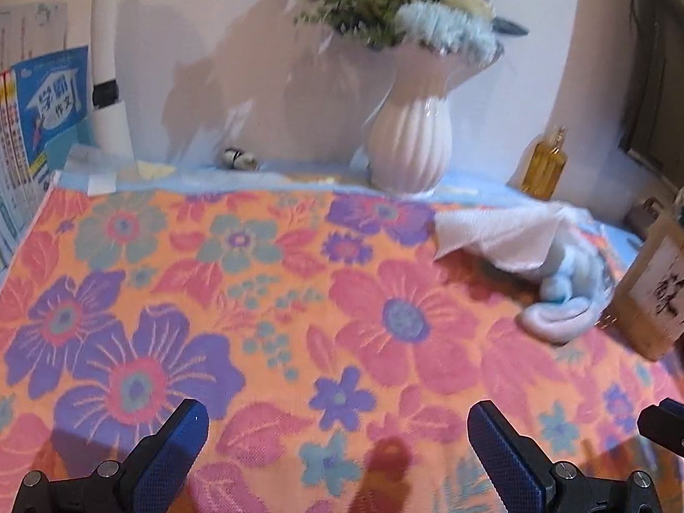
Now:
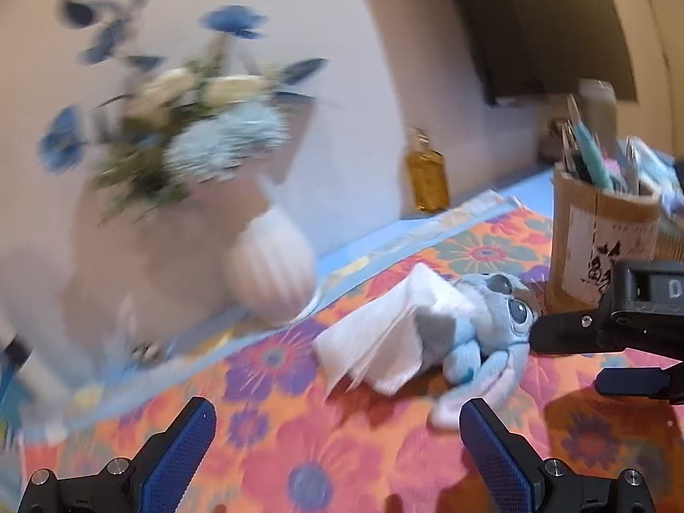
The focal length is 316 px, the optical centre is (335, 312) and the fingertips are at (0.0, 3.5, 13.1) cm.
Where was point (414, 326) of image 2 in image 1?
[556, 229]
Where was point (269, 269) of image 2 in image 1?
[422, 142]
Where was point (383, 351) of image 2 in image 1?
[516, 238]
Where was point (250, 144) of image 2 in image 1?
[468, 44]
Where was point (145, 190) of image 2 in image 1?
[335, 24]
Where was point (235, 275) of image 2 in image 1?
[390, 129]
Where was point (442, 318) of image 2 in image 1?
[559, 245]
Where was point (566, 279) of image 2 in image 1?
[636, 286]
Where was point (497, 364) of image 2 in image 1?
[582, 304]
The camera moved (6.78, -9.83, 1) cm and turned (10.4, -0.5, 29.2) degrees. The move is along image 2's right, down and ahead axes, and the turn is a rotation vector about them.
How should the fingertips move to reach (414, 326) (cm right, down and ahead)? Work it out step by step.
Match in image 1: (556, 229)
Lens distortion: too large to triangulate
Depth by eye ≈ 17.4 cm
Right of the camera ≈ 4.5 cm
Down from the camera ≈ 0.8 cm
Offset = (right, down, depth) - fingertips = (4.5, 0.8, 17.4) - (0.0, 3.5, 13.1) = (4.5, -2.7, 4.3) cm
Is that point where the fingertips would close? no
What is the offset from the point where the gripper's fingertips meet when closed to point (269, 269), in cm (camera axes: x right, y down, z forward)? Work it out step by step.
Match in image 1: (422, 142)
Lens distortion: too large to triangulate
Depth by eye ≈ 28.6 cm
Right of the camera = (x - centre x) * depth / focal length = (269 - 335) * 28.6 / 316 = -6.0 cm
Down from the camera = (y - centre y) * depth / focal length = (269 - 312) * 28.6 / 316 = -3.9 cm
Offset = (right, down, depth) - fingertips = (-6.0, -3.9, 28.6) - (0.0, 3.5, 13.1) = (-6.0, -7.4, 15.5) cm
Is that point where the fingertips would close? no
